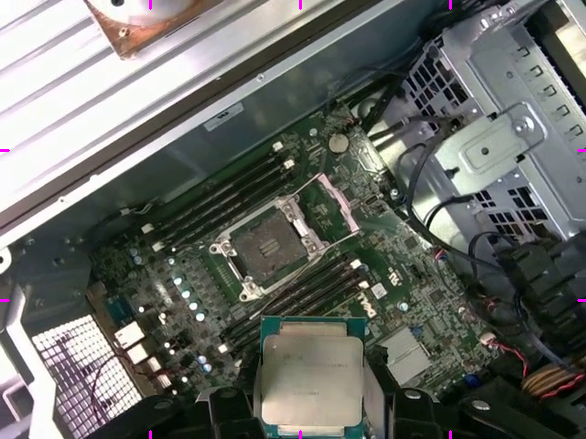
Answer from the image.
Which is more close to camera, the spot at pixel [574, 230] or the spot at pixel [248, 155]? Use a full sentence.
Of the spot at pixel [574, 230] and the spot at pixel [248, 155], the shallower in depth is the spot at pixel [574, 230].

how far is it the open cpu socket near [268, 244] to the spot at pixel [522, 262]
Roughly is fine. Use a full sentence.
Measured in 3D, the distance from the open cpu socket near [268, 244] to the spot at pixel [522, 262] is 0.22 meters.

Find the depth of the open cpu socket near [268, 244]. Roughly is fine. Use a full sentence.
The open cpu socket near [268, 244] lies at roughly 0.36 meters from the camera.

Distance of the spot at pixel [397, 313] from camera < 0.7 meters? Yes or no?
yes

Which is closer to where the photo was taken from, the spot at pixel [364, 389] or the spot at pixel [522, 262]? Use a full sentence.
In this photo, of the spot at pixel [364, 389] and the spot at pixel [522, 262], the one closer to the camera is the spot at pixel [364, 389].

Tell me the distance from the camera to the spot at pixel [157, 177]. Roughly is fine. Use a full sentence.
Along the camera's viewing axis, the spot at pixel [157, 177] is 0.29 meters out.

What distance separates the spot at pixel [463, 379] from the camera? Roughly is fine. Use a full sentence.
From the look of it, the spot at pixel [463, 379] is 0.35 meters from the camera.

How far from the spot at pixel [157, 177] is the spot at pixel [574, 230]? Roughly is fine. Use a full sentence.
A string stretched from the spot at pixel [574, 230] to the spot at pixel [157, 177] would measure 0.33 meters.

